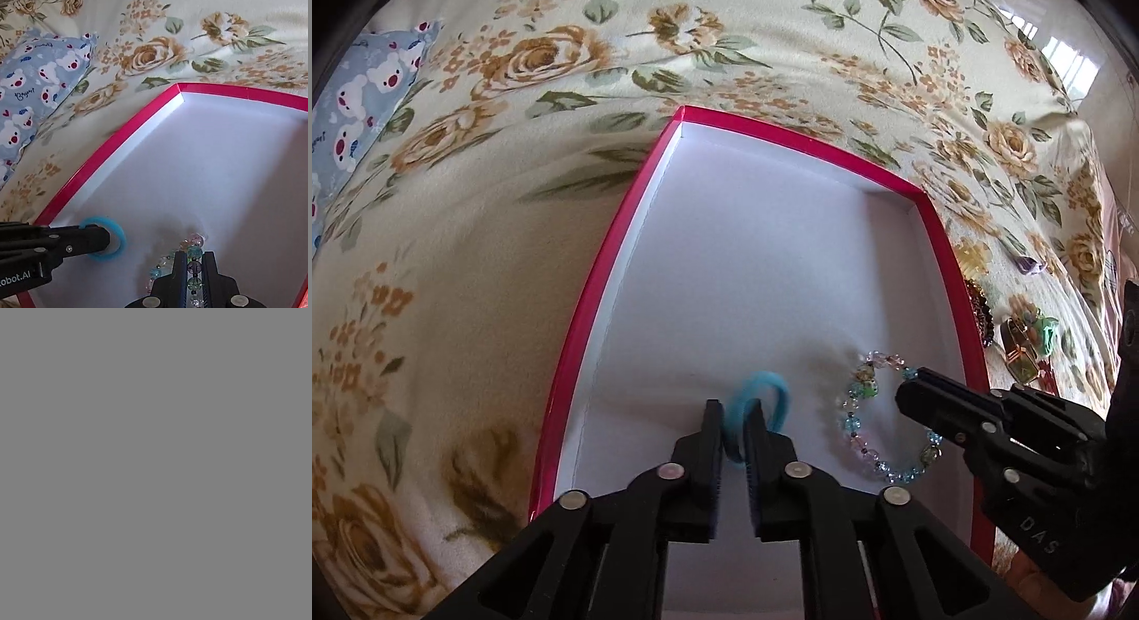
Input: So which is further, the spot at [300, 33] or the blue bear-print pillow near [23, 91]?
Output: the blue bear-print pillow near [23, 91]
Input: From where this photo was taken, how far away is the spot at [204, 94]?
Output: approx. 25.6 centimetres
Input: Checking: how far is the spot at [210, 140] from my camera right now?
Output: approx. 20.7 centimetres
